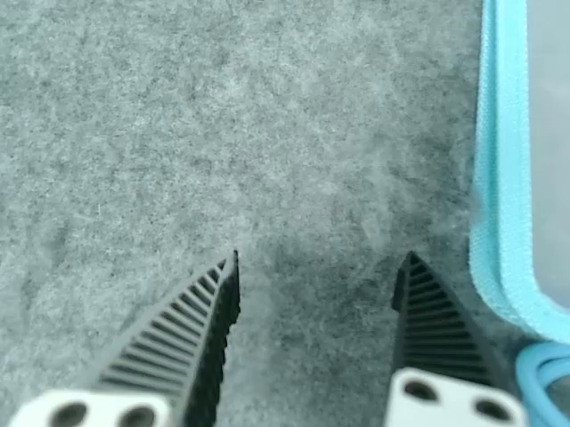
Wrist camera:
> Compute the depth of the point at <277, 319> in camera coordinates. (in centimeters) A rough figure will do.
14
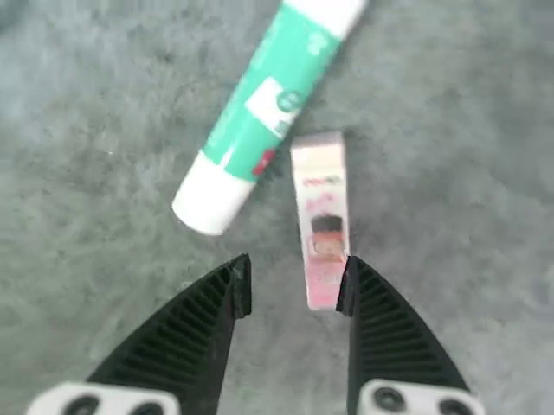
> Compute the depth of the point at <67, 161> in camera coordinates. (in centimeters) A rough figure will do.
13
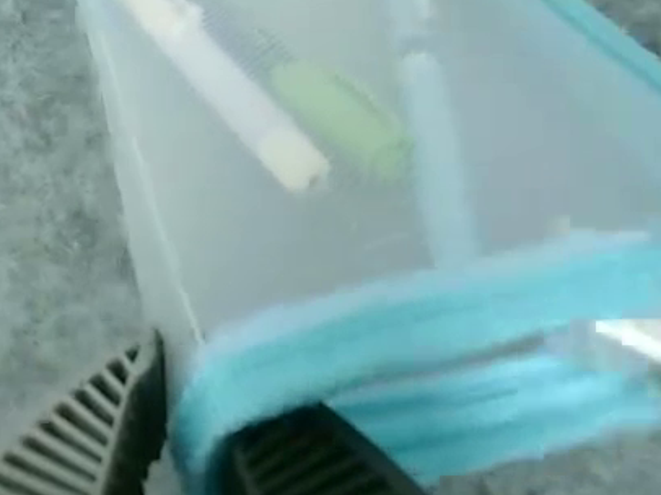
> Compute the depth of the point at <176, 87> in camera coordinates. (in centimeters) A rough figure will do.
19
